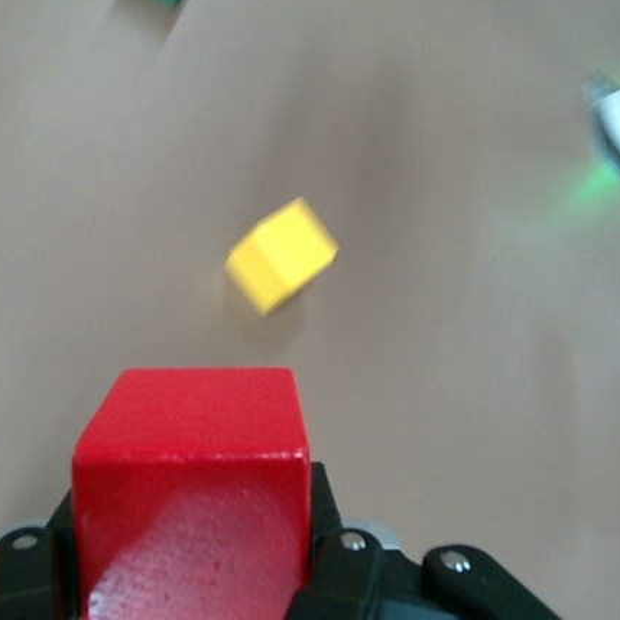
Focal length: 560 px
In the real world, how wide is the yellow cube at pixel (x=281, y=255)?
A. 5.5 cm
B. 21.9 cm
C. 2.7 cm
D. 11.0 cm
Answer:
A.
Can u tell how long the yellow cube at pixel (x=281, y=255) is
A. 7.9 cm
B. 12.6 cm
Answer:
A.
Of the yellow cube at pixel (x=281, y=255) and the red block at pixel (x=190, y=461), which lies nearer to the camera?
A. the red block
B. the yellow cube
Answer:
A.
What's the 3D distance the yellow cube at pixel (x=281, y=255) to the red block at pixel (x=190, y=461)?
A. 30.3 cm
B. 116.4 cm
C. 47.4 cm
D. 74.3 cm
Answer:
A.
